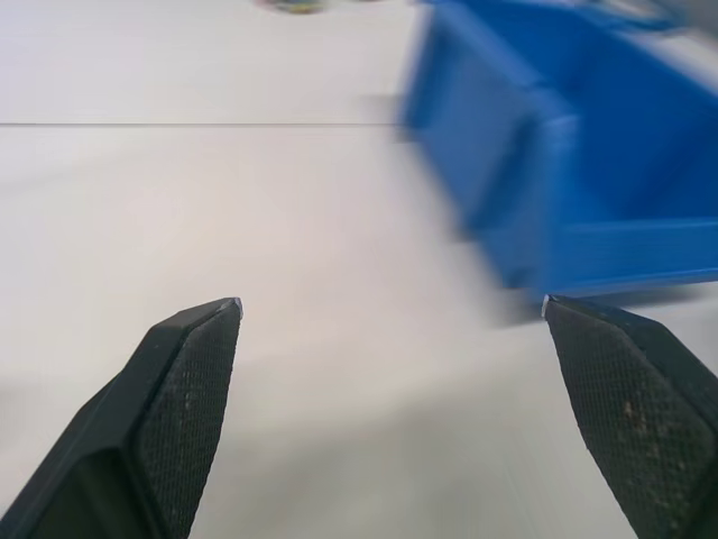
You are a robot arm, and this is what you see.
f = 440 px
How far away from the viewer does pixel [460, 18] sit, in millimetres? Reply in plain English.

Pixel [460, 18] lies at roughly 212 mm from the camera.

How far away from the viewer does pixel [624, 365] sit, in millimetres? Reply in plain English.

Pixel [624, 365] lies at roughly 72 mm from the camera.

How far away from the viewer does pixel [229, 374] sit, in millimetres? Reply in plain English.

Pixel [229, 374] lies at roughly 95 mm from the camera.

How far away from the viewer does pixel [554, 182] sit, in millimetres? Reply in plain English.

Pixel [554, 182] lies at roughly 157 mm from the camera.

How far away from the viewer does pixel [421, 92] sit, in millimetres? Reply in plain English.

Pixel [421, 92] lies at roughly 244 mm from the camera.

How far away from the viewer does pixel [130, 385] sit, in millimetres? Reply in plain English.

Pixel [130, 385] lies at roughly 64 mm from the camera.

